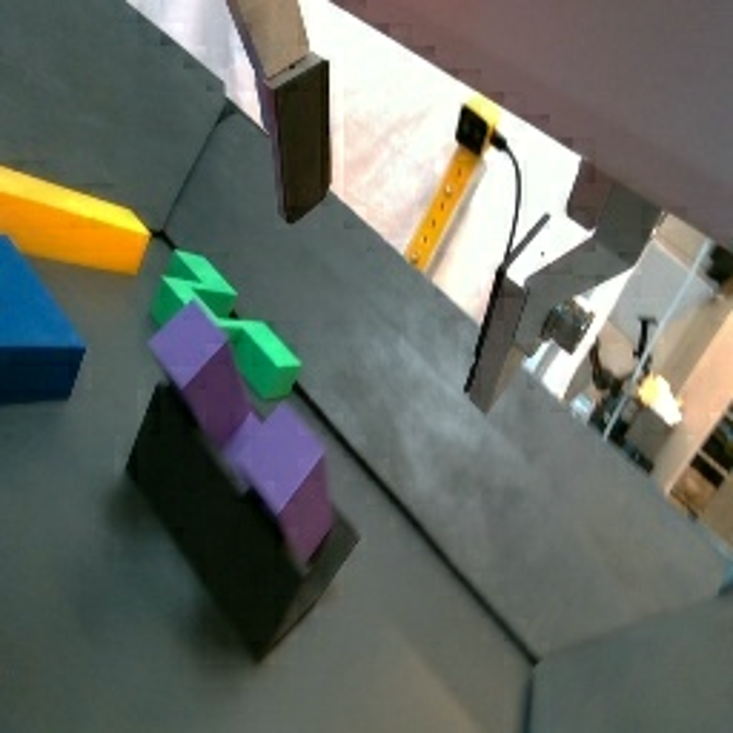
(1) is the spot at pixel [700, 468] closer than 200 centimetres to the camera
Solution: nope
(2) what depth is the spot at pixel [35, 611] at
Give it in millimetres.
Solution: 184 millimetres
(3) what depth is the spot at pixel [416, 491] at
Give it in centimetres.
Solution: 44.8 centimetres
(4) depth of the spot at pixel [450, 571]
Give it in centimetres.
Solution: 42.3 centimetres
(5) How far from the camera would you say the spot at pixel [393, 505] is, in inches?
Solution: 17.5 inches
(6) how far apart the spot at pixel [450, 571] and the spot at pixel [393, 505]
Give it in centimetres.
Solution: 7.1 centimetres
